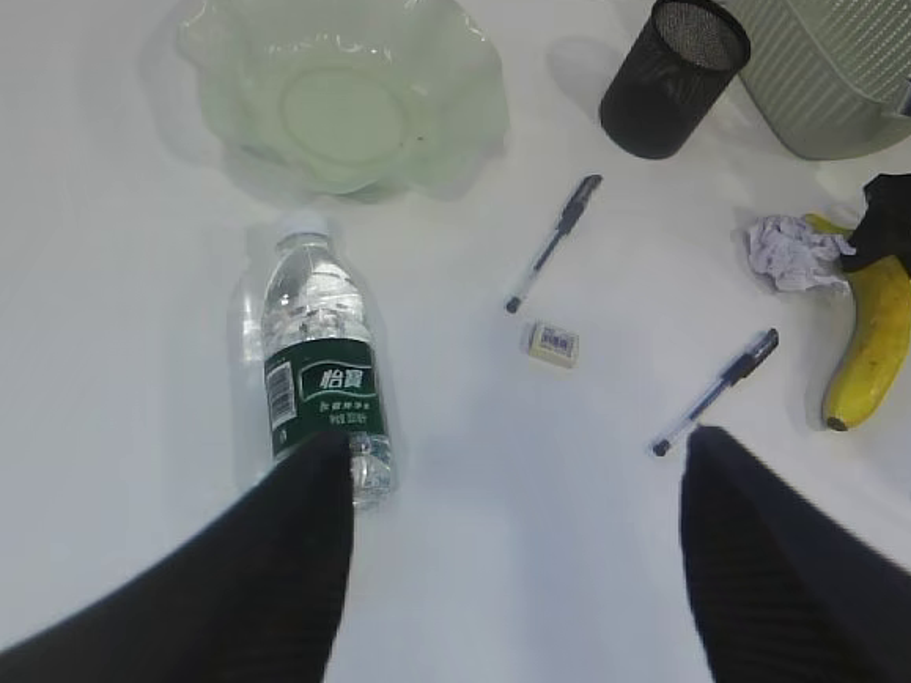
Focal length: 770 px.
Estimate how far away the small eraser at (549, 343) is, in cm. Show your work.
True size ≈ 3.3 cm
Edges: (530, 337), (576, 352)
Size in pixels = √((576 - 530)² + (352 - 337)²) = 48 px
Depth = focal length · true size / size in pixels = 770 · 3.3 / 48 = 52.9 cm
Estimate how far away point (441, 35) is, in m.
0.579
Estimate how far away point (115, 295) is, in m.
0.449
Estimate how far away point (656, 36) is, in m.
0.567
